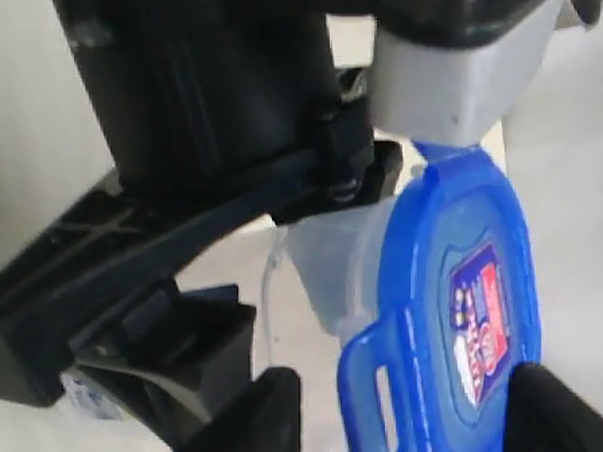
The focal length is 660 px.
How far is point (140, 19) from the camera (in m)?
0.133
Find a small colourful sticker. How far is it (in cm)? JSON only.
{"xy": [479, 315], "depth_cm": 17.6}
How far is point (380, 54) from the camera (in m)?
0.121
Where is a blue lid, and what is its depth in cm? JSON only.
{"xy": [455, 326], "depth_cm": 16.3}
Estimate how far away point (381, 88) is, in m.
0.125
